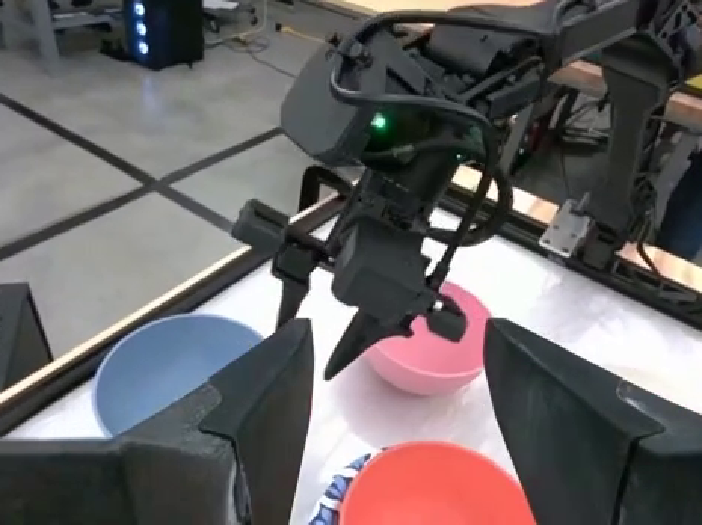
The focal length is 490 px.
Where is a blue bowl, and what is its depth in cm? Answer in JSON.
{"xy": [172, 353], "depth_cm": 47.7}
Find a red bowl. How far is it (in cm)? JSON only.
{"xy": [427, 485], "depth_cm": 38.4}
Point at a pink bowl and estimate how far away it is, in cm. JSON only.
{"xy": [434, 359], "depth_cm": 55.4}
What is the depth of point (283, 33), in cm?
507.0
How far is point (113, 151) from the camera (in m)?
2.803
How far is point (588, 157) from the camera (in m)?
3.268
